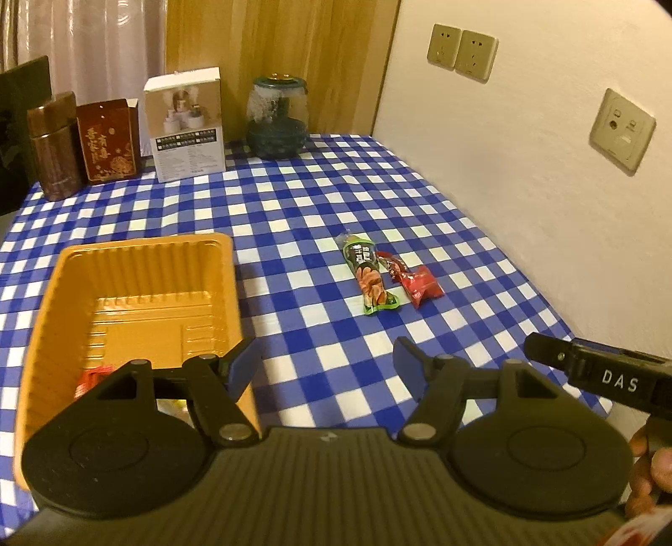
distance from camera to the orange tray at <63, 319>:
23 centimetres.
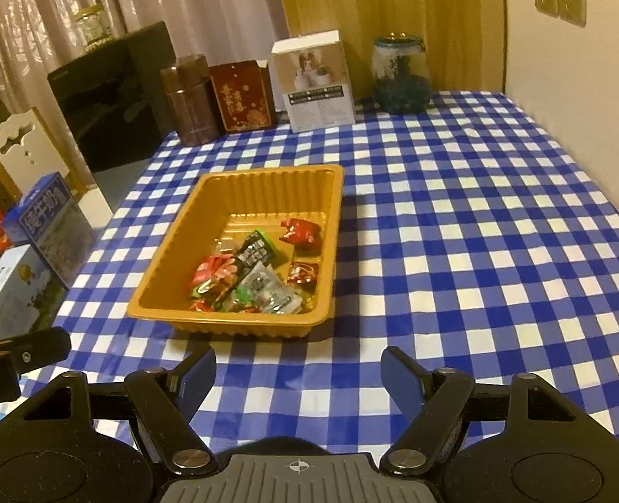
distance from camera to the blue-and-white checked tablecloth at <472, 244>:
43 centimetres.
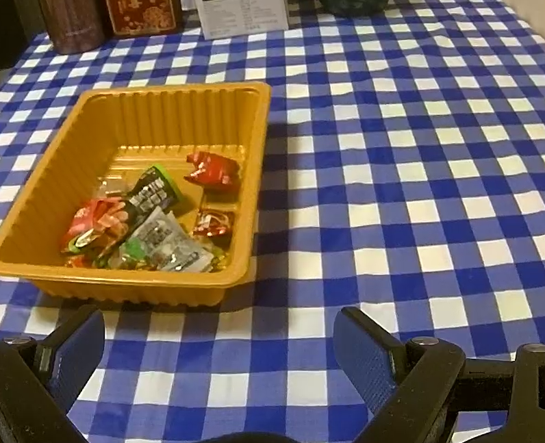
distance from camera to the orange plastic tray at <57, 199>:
45 centimetres.
